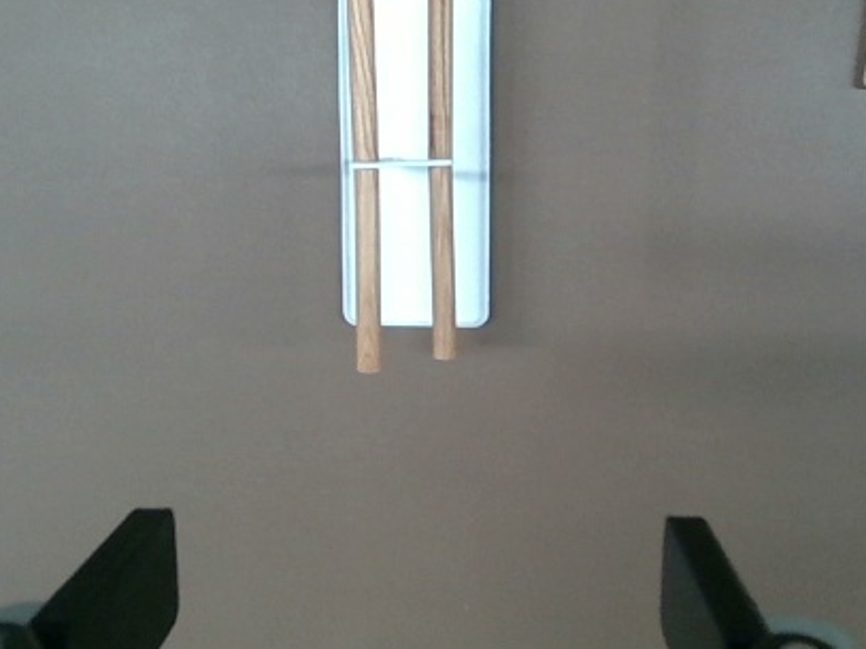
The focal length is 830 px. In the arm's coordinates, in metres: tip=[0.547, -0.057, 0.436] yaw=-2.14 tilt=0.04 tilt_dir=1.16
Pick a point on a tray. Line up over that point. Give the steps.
Tray: pixel (411, 73)
Going straight down, the gripper lands at: (481, 282)
Gap right in the picture: about -0.042 m
Gap up in the picture: about 0.144 m
Picture right, in the arm's axes = (cos(yaw), sin(yaw)) = (cos(-2.14), sin(-2.14)) = (-0.539, -0.842)
Picture up, in the arm's axes = (-sin(yaw), cos(yaw)) = (0.842, -0.539)
Move = gap right * picture right + gap up * picture up = -0.042 * (-0.539, -0.842) + 0.144 * (0.842, -0.539) = (0.144, -0.042) m
New position = tip + move = (0.547, -0.057) + (0.144, -0.042) = (0.691, -0.099) m
Distance to move = sqrt(0.144^2 + (-0.042)^2) = 0.150 m
Lined up to begin with (within 0.02 m)? 0.150 >= 0.02, so no
